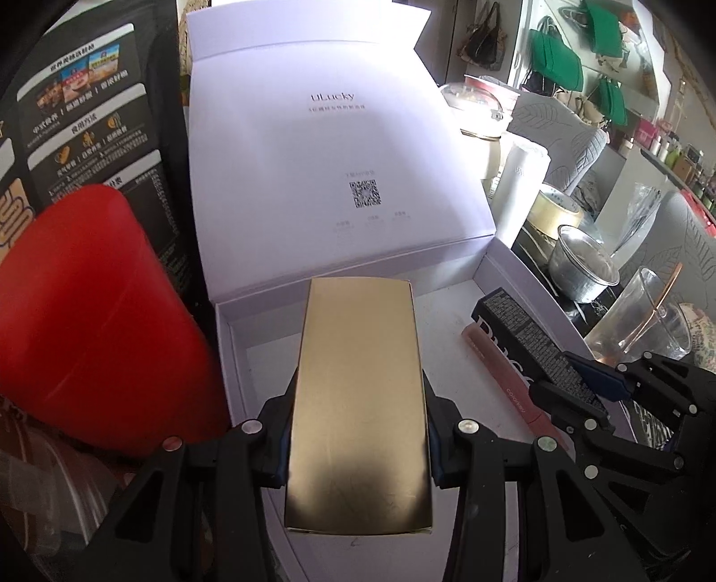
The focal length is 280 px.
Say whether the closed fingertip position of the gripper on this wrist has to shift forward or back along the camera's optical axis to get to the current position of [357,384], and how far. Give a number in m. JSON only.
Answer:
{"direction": "back", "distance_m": 0.041}

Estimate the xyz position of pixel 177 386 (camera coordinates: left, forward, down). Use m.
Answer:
(0.080, 0.100, 0.037)

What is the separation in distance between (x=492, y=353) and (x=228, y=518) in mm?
198

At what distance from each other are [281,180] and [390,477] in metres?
0.17

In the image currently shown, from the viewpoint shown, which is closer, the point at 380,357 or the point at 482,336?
the point at 380,357

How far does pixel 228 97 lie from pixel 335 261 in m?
0.15

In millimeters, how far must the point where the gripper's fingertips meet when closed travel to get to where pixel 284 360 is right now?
77

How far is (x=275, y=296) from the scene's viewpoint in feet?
0.54

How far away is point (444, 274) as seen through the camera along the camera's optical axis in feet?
0.73

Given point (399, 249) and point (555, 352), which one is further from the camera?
point (399, 249)

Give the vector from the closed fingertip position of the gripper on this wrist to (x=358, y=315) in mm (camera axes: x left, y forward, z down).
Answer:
(-1, -24, -30)

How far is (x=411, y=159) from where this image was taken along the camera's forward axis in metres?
0.18

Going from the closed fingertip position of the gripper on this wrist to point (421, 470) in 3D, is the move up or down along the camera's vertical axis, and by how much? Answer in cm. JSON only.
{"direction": "down", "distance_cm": 1.7}

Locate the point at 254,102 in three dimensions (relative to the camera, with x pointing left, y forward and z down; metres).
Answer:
(0.075, 0.153, -0.148)

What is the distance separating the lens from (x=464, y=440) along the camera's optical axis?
71 mm

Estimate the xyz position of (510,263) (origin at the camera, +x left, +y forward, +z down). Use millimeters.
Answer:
(-127, 201, -33)

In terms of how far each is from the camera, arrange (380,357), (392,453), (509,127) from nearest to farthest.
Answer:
(392,453) → (380,357) → (509,127)

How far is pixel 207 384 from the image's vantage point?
0.13m

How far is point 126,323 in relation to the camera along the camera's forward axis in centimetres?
6.9

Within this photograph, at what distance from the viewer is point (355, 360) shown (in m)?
0.10

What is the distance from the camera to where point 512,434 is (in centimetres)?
16.0

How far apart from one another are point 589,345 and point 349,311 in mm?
234

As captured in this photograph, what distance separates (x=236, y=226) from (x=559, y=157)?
601 mm

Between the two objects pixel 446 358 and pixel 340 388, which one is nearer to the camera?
pixel 340 388

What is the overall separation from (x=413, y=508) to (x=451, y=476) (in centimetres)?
1.6

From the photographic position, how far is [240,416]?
0.12 m

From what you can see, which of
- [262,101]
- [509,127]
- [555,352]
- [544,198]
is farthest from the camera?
[509,127]
